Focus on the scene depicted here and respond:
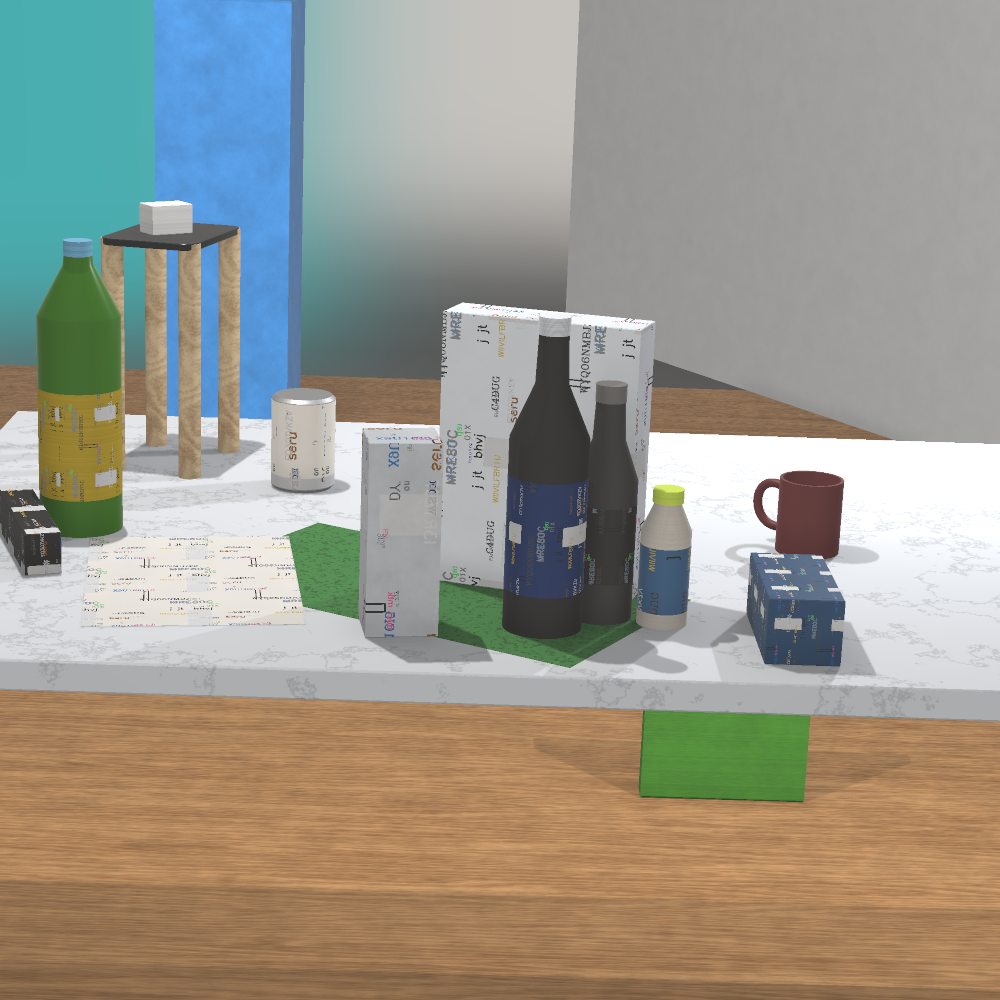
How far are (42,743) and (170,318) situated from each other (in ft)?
3.470

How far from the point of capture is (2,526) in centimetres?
231.4

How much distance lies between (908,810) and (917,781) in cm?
13.3

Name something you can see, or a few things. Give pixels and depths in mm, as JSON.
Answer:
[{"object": "bottle", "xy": [547, 498], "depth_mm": 2017}]

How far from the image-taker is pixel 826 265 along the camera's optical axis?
6.362 metres

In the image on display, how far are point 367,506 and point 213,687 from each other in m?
0.217

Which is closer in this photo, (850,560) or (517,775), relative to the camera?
(850,560)

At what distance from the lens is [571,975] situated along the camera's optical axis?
3002mm

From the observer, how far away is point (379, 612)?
2033 millimetres

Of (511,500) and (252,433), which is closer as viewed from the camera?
(511,500)

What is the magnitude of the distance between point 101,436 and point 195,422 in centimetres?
26.3

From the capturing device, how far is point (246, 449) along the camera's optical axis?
8.919ft

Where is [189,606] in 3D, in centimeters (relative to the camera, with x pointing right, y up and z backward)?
(-30.0, -10.3, -210.8)

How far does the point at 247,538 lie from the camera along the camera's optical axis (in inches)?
92.08

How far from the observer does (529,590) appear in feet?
6.704

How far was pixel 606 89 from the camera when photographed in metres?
7.258

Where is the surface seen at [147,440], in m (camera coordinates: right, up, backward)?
(-0.438, 0.074, -2.717)

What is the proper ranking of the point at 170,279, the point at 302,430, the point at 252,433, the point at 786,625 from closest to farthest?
the point at 786,625 < the point at 302,430 < the point at 252,433 < the point at 170,279
